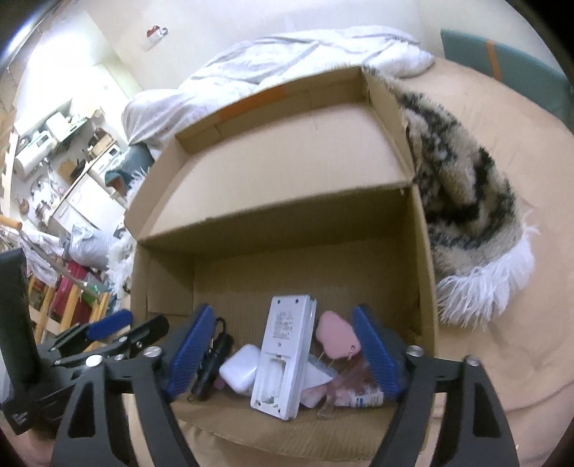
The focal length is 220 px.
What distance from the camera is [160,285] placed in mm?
245

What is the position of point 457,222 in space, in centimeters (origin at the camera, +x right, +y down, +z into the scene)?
(20.3, -3.1, 20.1)

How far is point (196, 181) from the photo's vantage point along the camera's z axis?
0.235 metres

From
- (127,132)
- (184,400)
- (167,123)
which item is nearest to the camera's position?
(184,400)

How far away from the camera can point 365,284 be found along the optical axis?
0.696 feet

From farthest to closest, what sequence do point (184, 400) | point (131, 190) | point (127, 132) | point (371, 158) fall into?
point (127, 132) > point (131, 190) > point (184, 400) > point (371, 158)

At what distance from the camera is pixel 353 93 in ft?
0.702

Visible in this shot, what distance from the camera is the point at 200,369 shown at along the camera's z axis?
20.9 centimetres

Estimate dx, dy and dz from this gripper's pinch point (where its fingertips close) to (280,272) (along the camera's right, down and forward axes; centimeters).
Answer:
(-0.6, -1.0, 12.4)

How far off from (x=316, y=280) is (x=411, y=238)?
11.4 centimetres

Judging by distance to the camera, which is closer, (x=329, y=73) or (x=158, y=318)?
(x=158, y=318)

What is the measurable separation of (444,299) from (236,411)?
229 millimetres

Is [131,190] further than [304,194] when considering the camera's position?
Yes

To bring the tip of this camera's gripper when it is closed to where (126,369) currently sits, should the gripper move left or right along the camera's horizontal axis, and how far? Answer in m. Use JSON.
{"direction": "left", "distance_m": 0.062}

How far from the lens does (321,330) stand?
20.2cm

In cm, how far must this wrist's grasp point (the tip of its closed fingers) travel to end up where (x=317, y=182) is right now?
8.9

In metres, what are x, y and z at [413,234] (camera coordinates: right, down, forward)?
(0.092, -0.011, 0.140)

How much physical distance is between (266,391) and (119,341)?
139mm

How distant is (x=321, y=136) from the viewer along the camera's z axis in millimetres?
188

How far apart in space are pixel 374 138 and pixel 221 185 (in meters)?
0.147

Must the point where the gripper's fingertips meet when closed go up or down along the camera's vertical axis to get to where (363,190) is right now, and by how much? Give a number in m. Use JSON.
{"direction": "up", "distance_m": 0.074}

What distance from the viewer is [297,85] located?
0.221m

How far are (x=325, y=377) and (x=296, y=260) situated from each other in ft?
0.424

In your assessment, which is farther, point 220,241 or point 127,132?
point 127,132

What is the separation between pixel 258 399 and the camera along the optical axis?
17.7cm

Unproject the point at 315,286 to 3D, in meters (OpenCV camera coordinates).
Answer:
(0.033, 0.040, 0.233)
